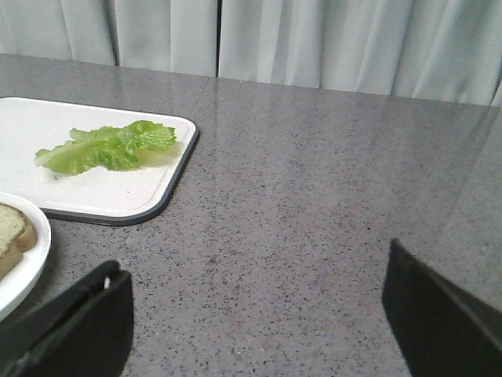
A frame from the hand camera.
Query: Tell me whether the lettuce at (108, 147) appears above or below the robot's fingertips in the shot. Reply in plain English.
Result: The lettuce at (108, 147) appears above the robot's fingertips in the shot.
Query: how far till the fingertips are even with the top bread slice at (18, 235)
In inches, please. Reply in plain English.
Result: Counting only the direction the gripper points, the top bread slice at (18, 235) is ahead of the jaw tips by 7.4 in.
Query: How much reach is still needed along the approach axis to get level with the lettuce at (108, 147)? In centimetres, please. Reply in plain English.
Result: Along the tool axis, the lettuce at (108, 147) sits beyond the tool tip by 34.3 cm.
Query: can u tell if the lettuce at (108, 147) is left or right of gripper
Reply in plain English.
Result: Relative to the end effector, the lettuce at (108, 147) falls on the left.
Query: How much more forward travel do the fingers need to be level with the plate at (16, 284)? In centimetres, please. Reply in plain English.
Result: Moving straight along its axis, the tool tip reaches the level of the plate at (16, 284) after 15.3 cm.
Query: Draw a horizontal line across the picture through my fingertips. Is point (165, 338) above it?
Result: No.
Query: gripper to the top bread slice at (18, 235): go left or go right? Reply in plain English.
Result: To reach the top bread slice at (18, 235), the hand has to go left.
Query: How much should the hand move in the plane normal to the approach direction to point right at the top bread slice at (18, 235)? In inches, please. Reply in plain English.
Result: The alignment correction needed for the top bread slice at (18, 235) in the end effector's frame is 7.7 in to the left and 3.4 in down.
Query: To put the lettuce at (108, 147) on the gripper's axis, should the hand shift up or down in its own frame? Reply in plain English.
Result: In the gripper's own frame, the vertical direction toward the lettuce at (108, 147) is down.
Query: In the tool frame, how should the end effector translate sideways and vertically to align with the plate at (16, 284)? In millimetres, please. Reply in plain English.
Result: The alignment correction needed for the plate at (16, 284) in the end effector's frame is 182 mm to the left and 110 mm down.
